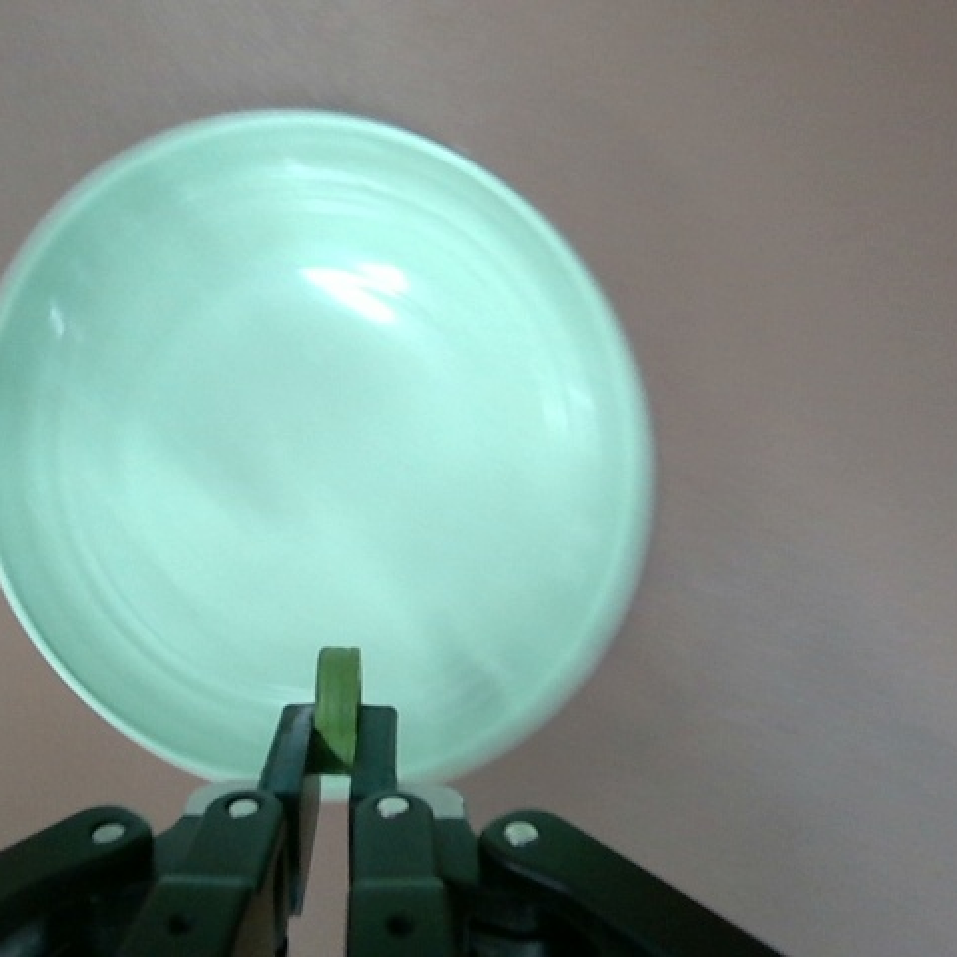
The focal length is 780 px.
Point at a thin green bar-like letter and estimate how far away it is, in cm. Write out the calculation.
Pixel: (339, 694)
Edge pixels: (334, 758), (340, 649)
Apparent span = √((340 - 334)² + (758 - 649)²) = 109 px
Physical span ≈ 2.3 cm
Distance = focal length · physical span / apparent span = 780 · 2.3 / 109 = 16.5 cm
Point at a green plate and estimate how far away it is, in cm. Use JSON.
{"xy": [310, 399], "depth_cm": 23.8}
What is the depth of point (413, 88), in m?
0.22
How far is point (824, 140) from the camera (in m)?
0.21
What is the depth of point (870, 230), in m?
0.21
